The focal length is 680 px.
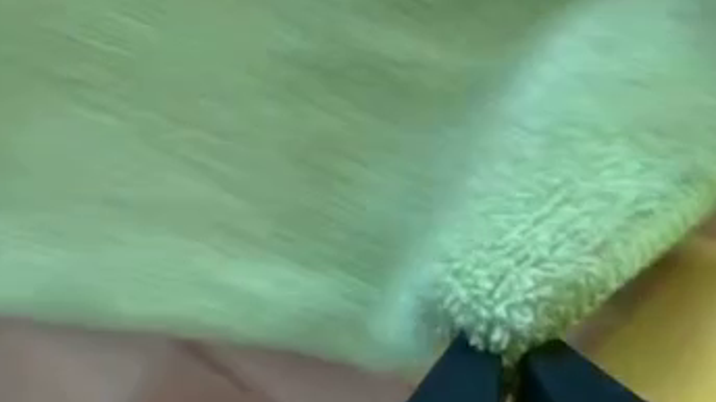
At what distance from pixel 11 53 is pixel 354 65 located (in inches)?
4.15

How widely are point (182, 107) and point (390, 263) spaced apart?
0.252ft

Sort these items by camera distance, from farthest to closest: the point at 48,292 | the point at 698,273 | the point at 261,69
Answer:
the point at 48,292 → the point at 261,69 → the point at 698,273

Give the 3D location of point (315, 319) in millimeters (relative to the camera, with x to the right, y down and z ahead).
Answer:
(-12, 36, 205)

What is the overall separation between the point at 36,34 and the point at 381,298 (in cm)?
13.0

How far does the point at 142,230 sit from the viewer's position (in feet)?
0.709

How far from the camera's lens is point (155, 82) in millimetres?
209

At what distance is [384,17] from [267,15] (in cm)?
3.4

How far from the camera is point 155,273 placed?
0.217 metres

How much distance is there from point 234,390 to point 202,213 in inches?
2.23

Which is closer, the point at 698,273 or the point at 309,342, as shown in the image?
the point at 698,273

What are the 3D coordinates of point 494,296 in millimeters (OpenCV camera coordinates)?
(20, 14, 95)

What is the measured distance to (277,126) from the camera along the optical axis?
20.3cm

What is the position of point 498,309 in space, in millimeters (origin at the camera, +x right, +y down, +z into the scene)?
(20, 15, 94)

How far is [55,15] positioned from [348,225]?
4.20 inches

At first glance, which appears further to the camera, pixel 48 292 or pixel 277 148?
pixel 48 292

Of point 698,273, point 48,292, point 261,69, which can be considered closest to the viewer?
point 698,273

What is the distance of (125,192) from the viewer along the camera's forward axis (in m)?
0.216

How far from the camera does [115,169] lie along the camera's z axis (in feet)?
0.708

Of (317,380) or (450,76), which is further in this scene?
(317,380)

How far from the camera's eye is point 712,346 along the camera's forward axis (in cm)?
17.3

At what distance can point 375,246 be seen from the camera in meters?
0.199

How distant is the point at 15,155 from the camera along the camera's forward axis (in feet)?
0.729
